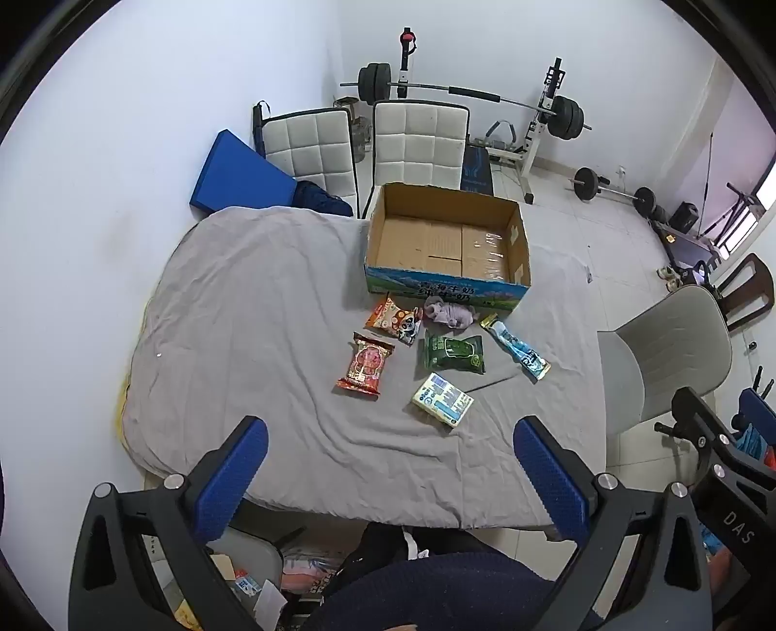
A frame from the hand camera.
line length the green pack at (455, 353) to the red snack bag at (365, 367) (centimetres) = 16.5
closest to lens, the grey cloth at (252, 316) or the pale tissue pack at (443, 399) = pale tissue pack
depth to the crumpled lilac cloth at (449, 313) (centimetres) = 57.2
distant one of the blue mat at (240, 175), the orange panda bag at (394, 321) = blue mat
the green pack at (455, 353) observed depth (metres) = 0.531
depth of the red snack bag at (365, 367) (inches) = 21.1
